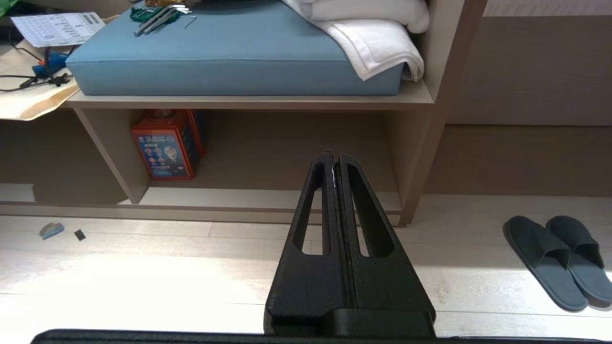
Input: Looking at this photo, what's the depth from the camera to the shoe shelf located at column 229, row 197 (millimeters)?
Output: 936mm
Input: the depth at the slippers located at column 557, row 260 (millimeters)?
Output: 825mm
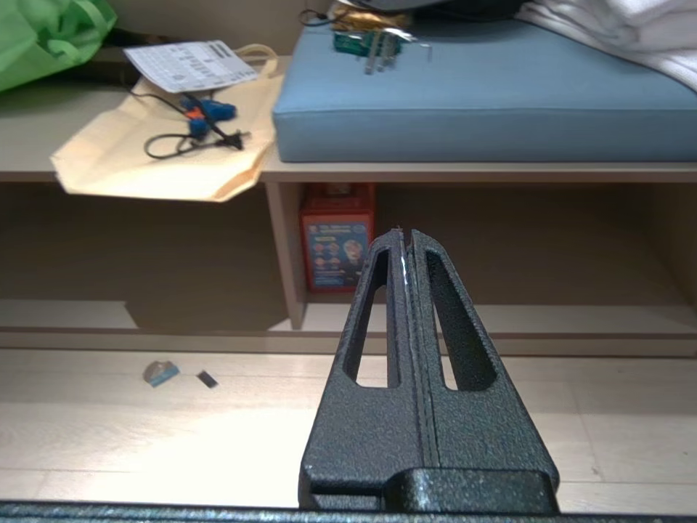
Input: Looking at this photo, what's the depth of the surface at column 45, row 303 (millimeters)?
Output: 1000mm
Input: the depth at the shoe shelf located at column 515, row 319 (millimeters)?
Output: 912mm
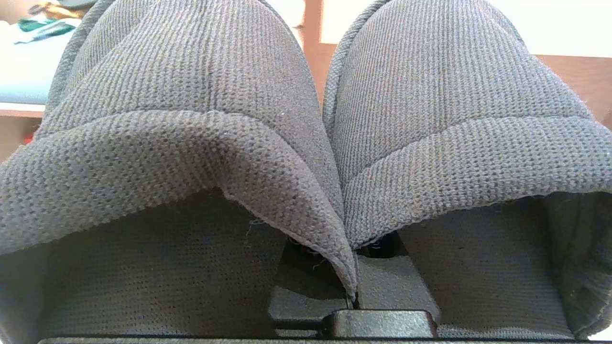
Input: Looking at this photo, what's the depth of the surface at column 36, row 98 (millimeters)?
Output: 673mm
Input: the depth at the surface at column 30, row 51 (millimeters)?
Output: 660mm
